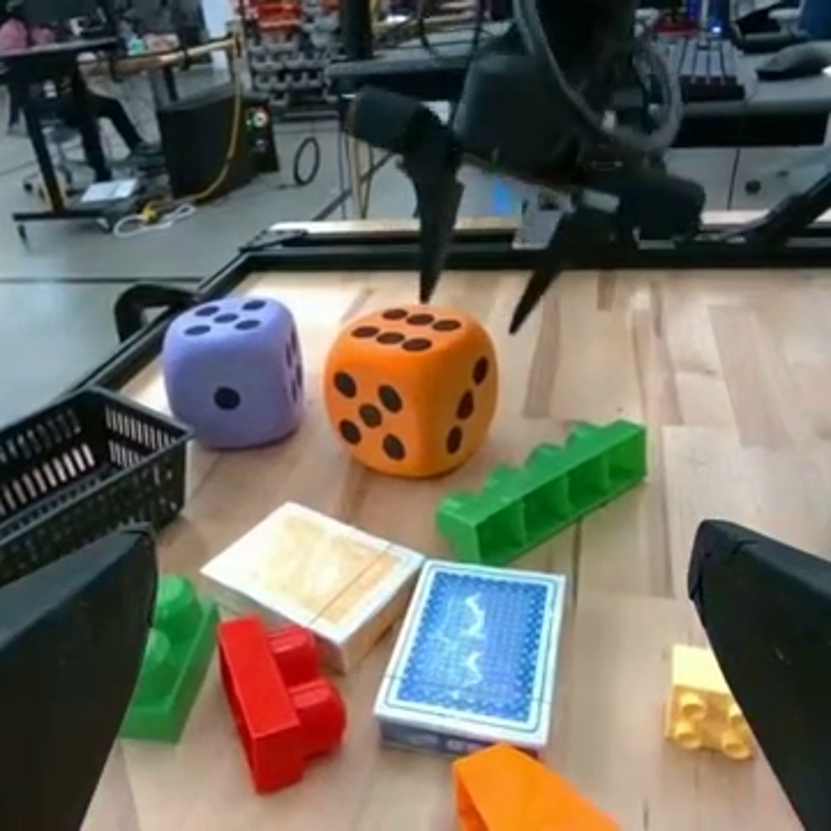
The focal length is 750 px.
The orange block near [409, 365]: how far in front of the fingers, along the direction the hand points?
a) 498 mm b) 1391 mm c) 833 mm d) 298 mm
=> d
Distance from the end of the fingers to the red block near [287, 705], please.
a) 44 mm b) 192 mm c) 92 mm d) 21 mm
=> b
Would you need to slide right to line up with the green block near [497, 520]?
a) Yes b) No
=> a
Is the green block near [497, 520] beyond where the jaws end up after a 160 mm advance along their pointing direction?
a) Yes b) No
=> a
